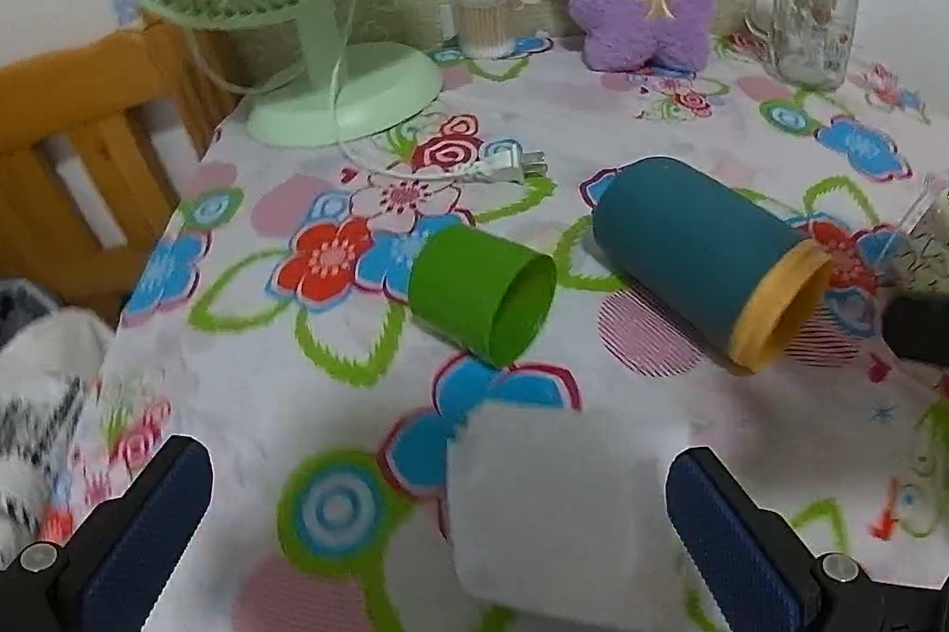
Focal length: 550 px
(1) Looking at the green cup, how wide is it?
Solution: It measures about 4.8 centimeters.
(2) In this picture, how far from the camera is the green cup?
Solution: That's 21.7 centimeters.
